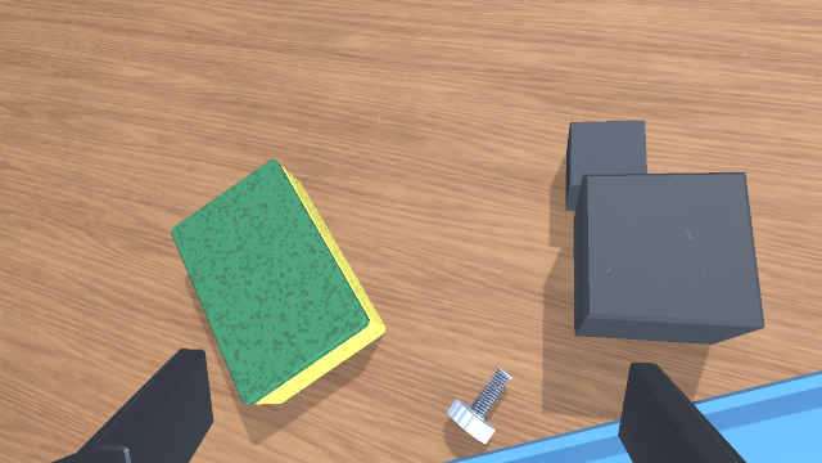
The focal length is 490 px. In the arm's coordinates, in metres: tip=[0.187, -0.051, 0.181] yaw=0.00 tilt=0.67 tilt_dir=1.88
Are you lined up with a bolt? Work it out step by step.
Bolt: pixel (479, 408)
Where the gripper would land if lowered straight down: (466, 396)
Gap right in the picture ≈ 0.006 m
Gap up in the picture ≈ -0.004 m
Picture right, in the arm's axes = (cos(yaw), sin(yaw)) = (cos(0.00), sin(0.00)) = (1.000, 0.000)
Picture up, in the arm's axes = (-sin(yaw), cos(yaw)) = (0.000, 1.000)
Move = gap right * picture right + gap up * picture up = 0.006 * (1.000, 0.000) + (-0.004) * (0.000, 1.000) = (0.006, -0.004) m
Goal = tip + move = (0.187, -0.051) + (0.006, -0.004) = (0.193, -0.055) m
Distance to move = sqrt(0.006^2 + (-0.004)^2) = 0.007 m
Lined up (within 0.02 m)? 0.007 < 0.02, so yes
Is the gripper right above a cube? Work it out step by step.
Cube: pixel (665, 257)
Where the gripper would land if lowered straight down: (466, 396)
Gap right in the picture ≈ 0.071 m
Gap up in the picture ≈ 0.045 m
Picture right, in the arm's axes = (cos(yaw), sin(yaw)) = (cos(0.00), sin(0.00)) = (1.000, 0.000)
Picture up, in the arm's axes = (-sin(yaw), cos(yaw)) = (0.000, 1.000)
Move = gap right * picture right + gap up * picture up = 0.071 * (1.000, 0.000) + 0.045 * (0.000, 1.000) = (0.071, 0.045) m
Goal = tip + move = (0.187, -0.051) + (0.071, 0.045) = (0.258, -0.006) m
Distance to move = sqrt(0.071^2 + 0.045^2) = 0.084 m
Lined up (within 0.02 m)? 0.084 >= 0.02, so no
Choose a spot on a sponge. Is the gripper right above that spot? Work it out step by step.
Sponge: pixel (274, 286)
Where the gripper would land if lowered straight down: (466, 396)
Gap right in the picture ≈ -0.080 m
Gap up in the picture ≈ 0.043 m
Picture right, in the arm's axes = (cos(yaw), sin(yaw)) = (cos(0.00), sin(0.00)) = (1.000, 0.000)
Picture up, in the arm's axes = (-sin(yaw), cos(yaw)) = (0.000, 1.000)
Move = gap right * picture right + gap up * picture up = -0.080 * (1.000, 0.000) + 0.043 * (0.000, 1.000) = (-0.080, 0.043) m
Goal = tip + move = (0.187, -0.051) + (-0.080, 0.043) = (0.107, -0.008) m
Distance to move = sqrt((-0.080)^2 + 0.043^2) = 0.091 m
Lined up (within 0.02 m)? 0.091 >= 0.02, so no
